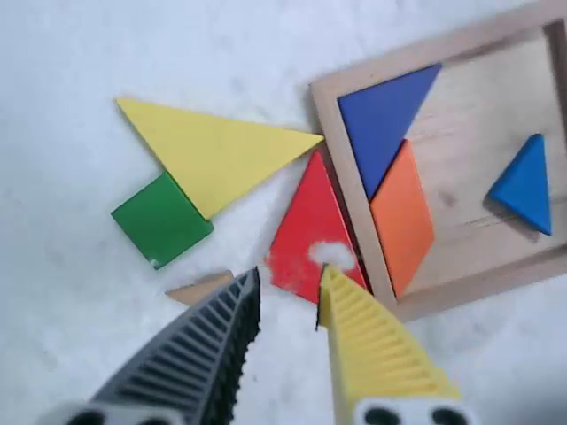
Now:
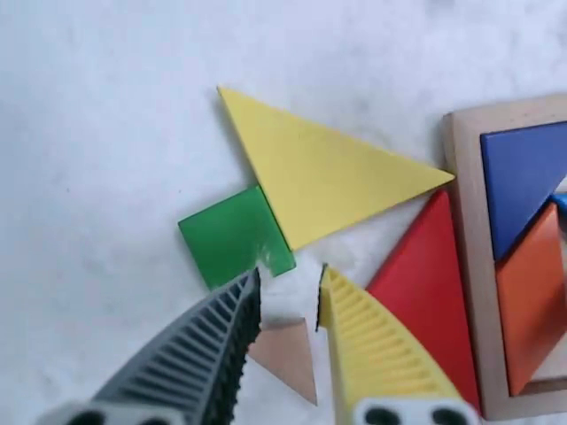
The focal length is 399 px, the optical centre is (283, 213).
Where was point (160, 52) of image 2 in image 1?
[60, 73]
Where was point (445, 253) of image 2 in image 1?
[325, 200]
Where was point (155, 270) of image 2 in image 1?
[101, 253]
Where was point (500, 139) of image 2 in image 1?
[353, 99]
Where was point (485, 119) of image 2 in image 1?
[338, 84]
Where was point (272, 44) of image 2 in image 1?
[152, 49]
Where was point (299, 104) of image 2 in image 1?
[187, 96]
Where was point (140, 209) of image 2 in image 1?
[77, 207]
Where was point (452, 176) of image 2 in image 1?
[321, 137]
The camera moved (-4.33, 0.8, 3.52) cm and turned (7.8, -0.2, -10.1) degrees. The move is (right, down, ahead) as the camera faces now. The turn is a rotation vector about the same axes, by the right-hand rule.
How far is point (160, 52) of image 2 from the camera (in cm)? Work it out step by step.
In image 1: (60, 73)
Lens distortion: small
With the camera's turn undone = (60, 73) rotated by (-7.8, 0.2, 10.1) degrees = (93, 97)
Parallax in x = 93 − 160 = -67 px
Pixels from centre = 93 − 283 = -190 px
Depth = (focal length × move right − pixels from centre × move ahead) / parallax = (399 × (-4.33) − (-190) × 3.52) / (-67) = (-1727.67 − (-668.8)) / (-67) = -1058.87 / (-67) = 15.8 cm
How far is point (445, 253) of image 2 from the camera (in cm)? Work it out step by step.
In image 1: (325, 200)
Lens distortion: small
With the camera's turn undone = (325, 200) rotated by (-7.8, 0.2, 10.1) degrees = (324, 262)
Parallax in x = 324 − 445 = -121 px
Pixels from centre = 324 − 283 = 41 px
Depth = (focal length × move right − pixels from centre × move ahead) / parallax = (399 × (-4.33) − 41 × 3.52) / (-121) = (-1727.67 − 144.32) / (-121) = -1871.99 / (-121) = 15.5 cm
